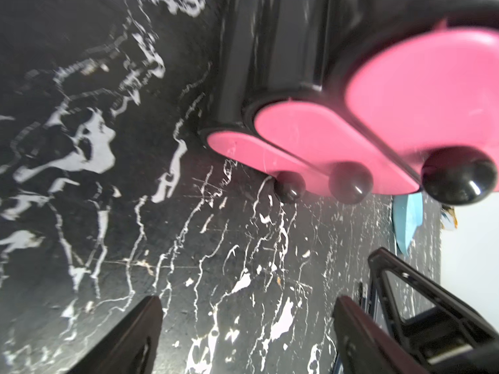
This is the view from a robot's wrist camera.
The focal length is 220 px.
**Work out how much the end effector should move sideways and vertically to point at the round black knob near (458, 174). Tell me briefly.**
The move is 10.3cm right and 4.3cm up.

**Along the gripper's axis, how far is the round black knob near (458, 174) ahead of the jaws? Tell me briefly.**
I'd say 3.6cm.

